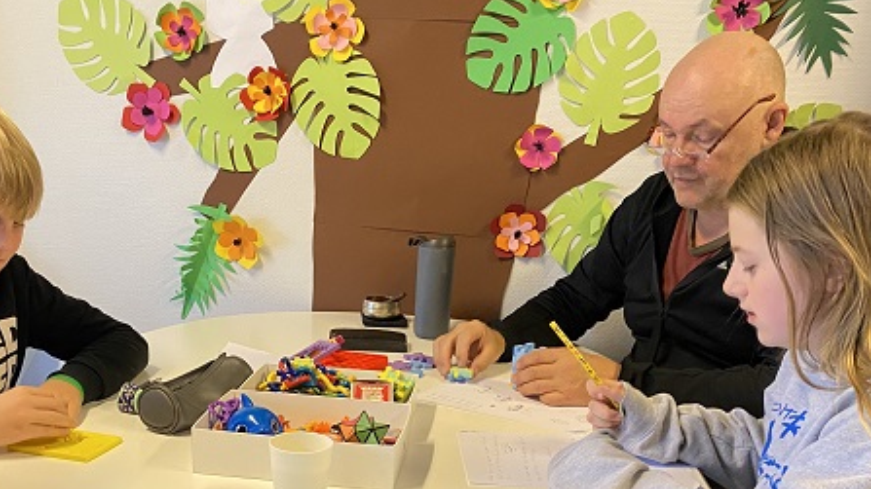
> Roughly how far is the yellow paper near (71, 445) from the gray thermos bottle near (433, 285) in the actual scene in m? A rough figure will do.
Around 0.9 m, point to point.
> the surface at (490, 47) or the yellow paper near (71, 445) nearer to camera
That would be the yellow paper near (71, 445).
> Camera-wise, the surface at (675, 4) or the surface at (766, 279), which is closer?
Looks like the surface at (766, 279).
> What distance separates the surface at (795, 30) from the camera in m? A rough figure will do.
Approximately 2.1 m.
> Could you estimate how far the gray thermos bottle near (433, 285) is from the camera in m? A rough figure will do.
2.2 m or so.
> how far between the surface at (675, 4) and the surface at (766, 279)
(Unit: m) A rough figure will do.
About 1.0 m, straight-line.
> In three-dimensional space, how far apart are the surface at (490, 47) and the surface at (795, 30) in m? A rough figure will do.
Close to 0.6 m.
